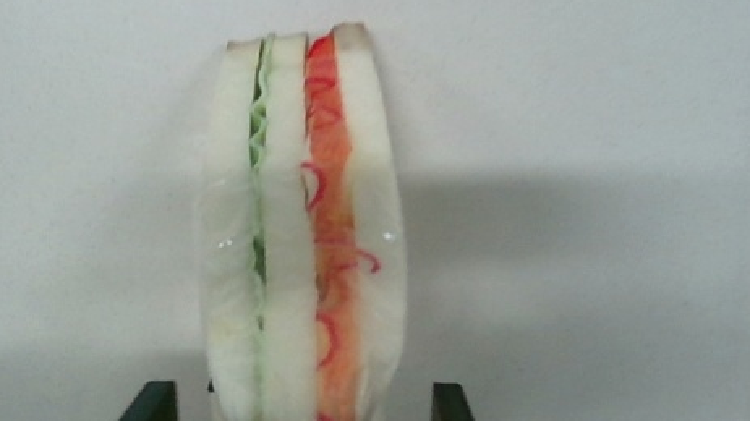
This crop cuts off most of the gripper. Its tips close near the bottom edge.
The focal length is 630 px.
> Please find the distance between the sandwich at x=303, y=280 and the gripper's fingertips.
About 3.7 centimeters from the sandwich at x=303, y=280.
